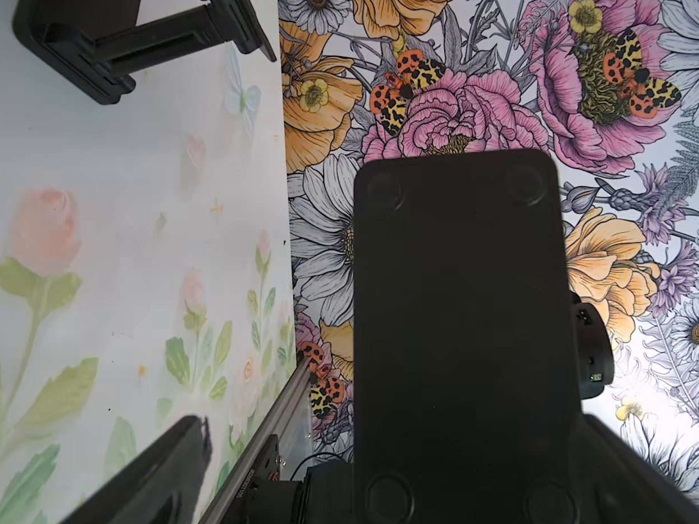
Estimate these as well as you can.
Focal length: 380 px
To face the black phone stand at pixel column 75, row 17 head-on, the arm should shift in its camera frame up.
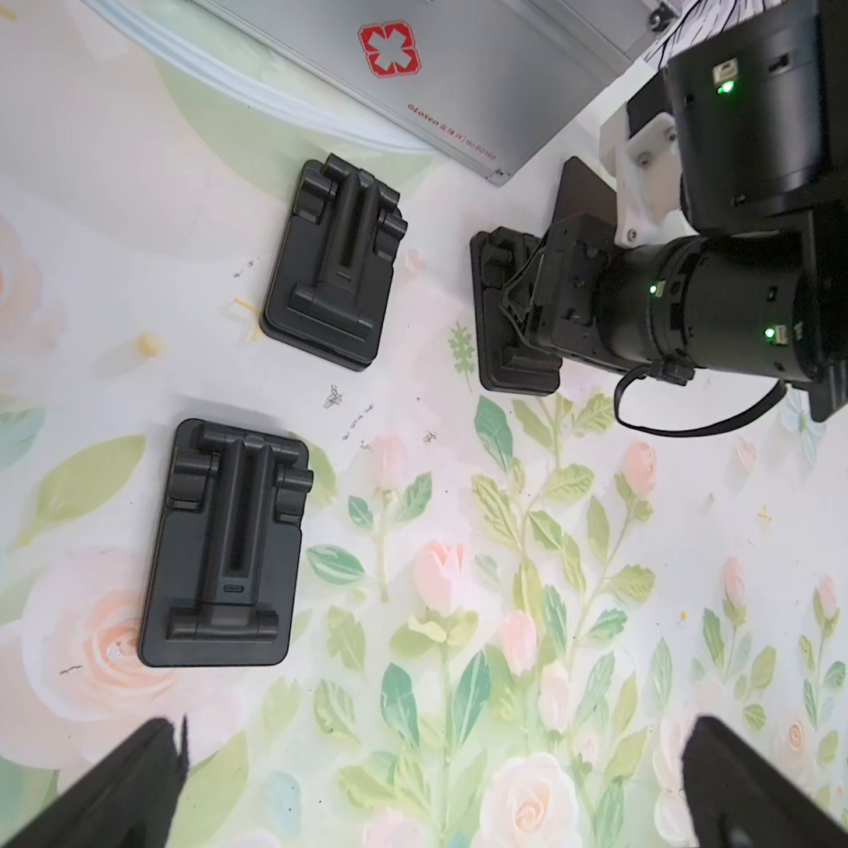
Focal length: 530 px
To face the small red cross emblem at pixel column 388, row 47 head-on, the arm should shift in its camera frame up.
